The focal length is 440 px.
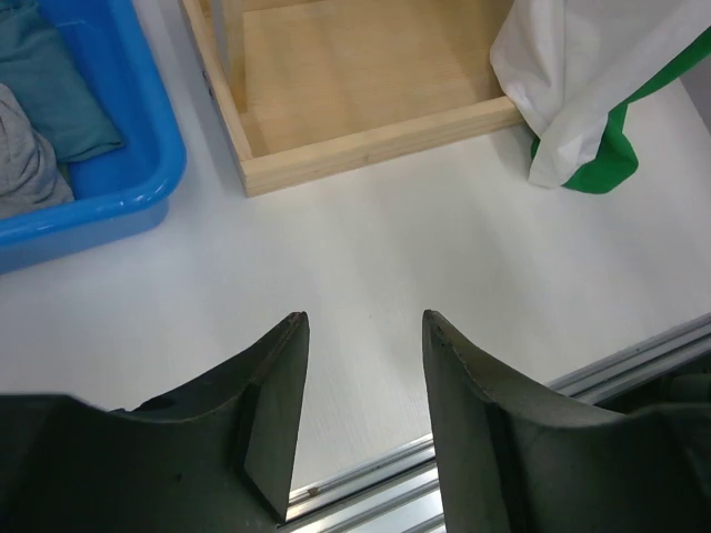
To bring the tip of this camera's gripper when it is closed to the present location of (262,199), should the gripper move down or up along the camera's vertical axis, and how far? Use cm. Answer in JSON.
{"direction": "up", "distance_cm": 8.9}

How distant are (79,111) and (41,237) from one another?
0.601ft

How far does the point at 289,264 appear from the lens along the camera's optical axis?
434 millimetres

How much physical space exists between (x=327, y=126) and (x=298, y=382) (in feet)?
1.311

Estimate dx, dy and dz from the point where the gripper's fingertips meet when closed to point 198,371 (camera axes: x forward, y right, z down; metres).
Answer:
(0.242, -0.149, 0.075)

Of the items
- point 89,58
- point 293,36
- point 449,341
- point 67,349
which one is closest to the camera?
point 449,341

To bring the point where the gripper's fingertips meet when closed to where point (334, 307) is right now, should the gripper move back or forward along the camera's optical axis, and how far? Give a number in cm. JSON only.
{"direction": "forward", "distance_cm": 28.4}

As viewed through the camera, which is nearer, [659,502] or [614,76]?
[659,502]

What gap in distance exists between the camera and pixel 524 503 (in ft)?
0.198

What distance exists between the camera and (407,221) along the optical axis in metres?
0.474

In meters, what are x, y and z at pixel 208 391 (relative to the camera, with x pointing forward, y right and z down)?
(0.080, -0.028, 0.023)

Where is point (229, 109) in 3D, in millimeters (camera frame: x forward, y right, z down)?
(408, -124, -149)

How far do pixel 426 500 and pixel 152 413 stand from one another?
400 mm

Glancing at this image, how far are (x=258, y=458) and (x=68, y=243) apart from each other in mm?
357

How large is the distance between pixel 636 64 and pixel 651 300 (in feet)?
0.902

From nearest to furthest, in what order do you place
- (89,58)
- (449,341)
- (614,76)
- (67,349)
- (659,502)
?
(659,502)
(449,341)
(67,349)
(614,76)
(89,58)

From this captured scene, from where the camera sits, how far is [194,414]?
6.4 centimetres

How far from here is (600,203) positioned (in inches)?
21.12

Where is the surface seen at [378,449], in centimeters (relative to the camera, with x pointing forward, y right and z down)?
(40.6, 1.6, 17.1)

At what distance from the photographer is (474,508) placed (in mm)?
79

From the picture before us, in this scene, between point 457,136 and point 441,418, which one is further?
point 457,136

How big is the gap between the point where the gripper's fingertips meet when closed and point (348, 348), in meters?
0.283

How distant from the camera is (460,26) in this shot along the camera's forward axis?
21.92 inches

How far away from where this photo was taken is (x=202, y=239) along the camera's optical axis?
42.3cm

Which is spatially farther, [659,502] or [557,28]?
[557,28]

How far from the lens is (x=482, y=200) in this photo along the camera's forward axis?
1.645ft

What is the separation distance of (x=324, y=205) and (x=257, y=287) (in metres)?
0.111
